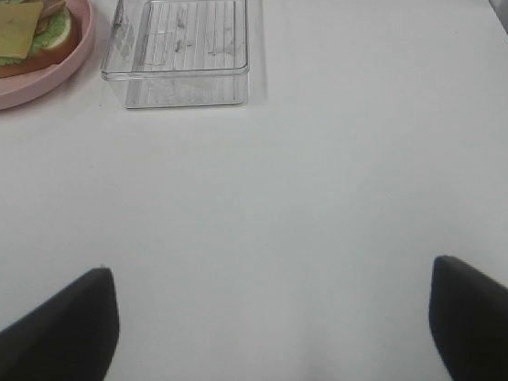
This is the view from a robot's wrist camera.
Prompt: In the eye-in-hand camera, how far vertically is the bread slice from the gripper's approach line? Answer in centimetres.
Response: Up by 1.9 cm.

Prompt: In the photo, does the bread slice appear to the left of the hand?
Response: Yes.

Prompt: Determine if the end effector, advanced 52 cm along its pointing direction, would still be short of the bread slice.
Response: No.

